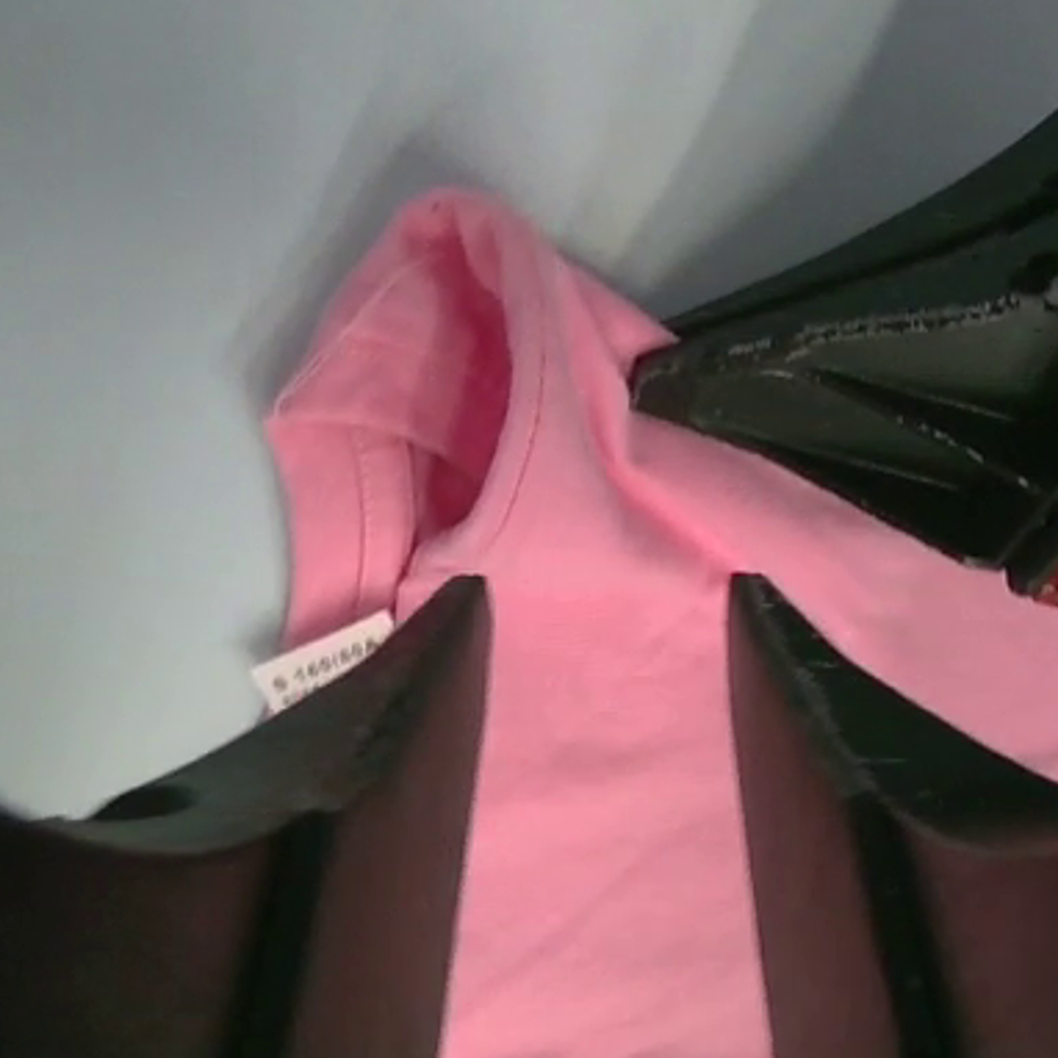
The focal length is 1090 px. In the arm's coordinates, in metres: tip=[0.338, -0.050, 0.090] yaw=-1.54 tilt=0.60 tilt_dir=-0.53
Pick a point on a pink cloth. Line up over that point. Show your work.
Pink cloth: pixel (455, 430)
Where the gripper would land: (499, 467)
Offset right in the image ~ -0.003 m
Offset up in the image ~ 0.000 m
Image right, in the arm's axes = (cos(yaw), sin(yaw)) = (cos(-1.54), sin(-1.54)) = (0.031, -1.000)
Image up, in the arm's axes = (-sin(yaw), cos(yaw)) = (1.000, 0.031)
Move = offset right * image right + offset up * image up = -0.003 * (0.031, -1.000) + 0.000 * (1.000, 0.031) = (0.000, 0.003) m
Goal = tip + move = (0.338, -0.050) + (0.000, 0.003) = (0.338, -0.047) m
Distance to move = sqrt(0.000**2 + 0.003**2) = 0.003 m
Lined up before moving (within 0.02 m)? 0.003 < 0.02, so yes
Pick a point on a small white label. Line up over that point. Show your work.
Small white label: pixel (294, 666)
Where the gripper would land: (499, 467)
Offset right in the image ~ -0.039 m
Offset up in the image ~ -0.049 m
Image right, in the arm's axes = (cos(yaw), sin(yaw)) = (cos(-1.54), sin(-1.54)) = (0.031, -1.000)
Image up, in the arm's axes = (-sin(yaw), cos(yaw)) = (1.000, 0.031)
Move = offset right * image right + offset up * image up = -0.039 * (0.031, -1.000) + (-0.049) * (1.000, 0.031) = (-0.050, 0.037) m
Goal = tip + move = (0.338, -0.050) + (-0.050, 0.037) = (0.288, -0.013) m
Distance to move = sqrt((-0.050)**2 + 0.037**2) = 0.062 m
Lined up before moving (within 0.02 m)? 0.062 >= 0.02, so no
